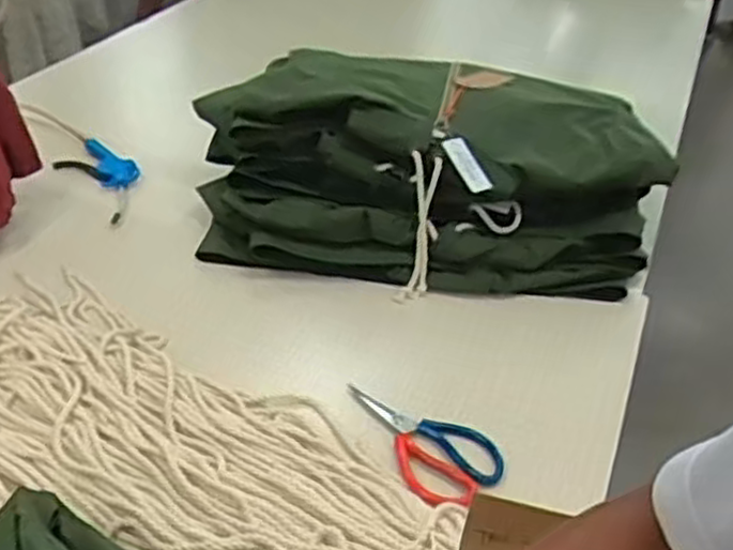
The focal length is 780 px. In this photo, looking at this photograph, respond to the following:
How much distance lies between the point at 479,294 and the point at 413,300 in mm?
89

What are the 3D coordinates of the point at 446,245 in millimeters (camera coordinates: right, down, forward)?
(106, -39, 1022)

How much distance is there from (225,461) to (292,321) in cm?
25.8

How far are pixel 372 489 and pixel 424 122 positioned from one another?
51.4 cm

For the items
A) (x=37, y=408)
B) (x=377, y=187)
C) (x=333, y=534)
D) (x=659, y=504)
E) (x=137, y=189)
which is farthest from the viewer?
(x=137, y=189)

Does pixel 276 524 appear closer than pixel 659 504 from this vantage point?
No

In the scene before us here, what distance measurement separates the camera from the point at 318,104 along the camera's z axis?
102.4 cm

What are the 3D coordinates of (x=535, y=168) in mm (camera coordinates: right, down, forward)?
(220, -139, 1012)

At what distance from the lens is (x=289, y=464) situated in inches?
30.03

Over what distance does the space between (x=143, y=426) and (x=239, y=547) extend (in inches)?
7.15

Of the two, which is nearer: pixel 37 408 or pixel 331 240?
pixel 37 408

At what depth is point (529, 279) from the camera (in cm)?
103.3

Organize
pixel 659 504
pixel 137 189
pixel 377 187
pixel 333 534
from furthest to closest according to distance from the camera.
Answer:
pixel 137 189, pixel 377 187, pixel 333 534, pixel 659 504

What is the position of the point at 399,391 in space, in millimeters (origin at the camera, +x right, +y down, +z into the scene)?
(40, 139, 928)

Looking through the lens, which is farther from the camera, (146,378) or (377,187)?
(377,187)

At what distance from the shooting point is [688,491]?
362mm

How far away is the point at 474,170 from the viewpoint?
3.311ft

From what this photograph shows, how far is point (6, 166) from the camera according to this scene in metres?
1.043

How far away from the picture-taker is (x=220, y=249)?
1038 millimetres

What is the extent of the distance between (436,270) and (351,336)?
14.9cm

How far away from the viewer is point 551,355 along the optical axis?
0.976m

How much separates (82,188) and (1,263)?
0.643 feet

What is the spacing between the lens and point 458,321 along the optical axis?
1002 mm
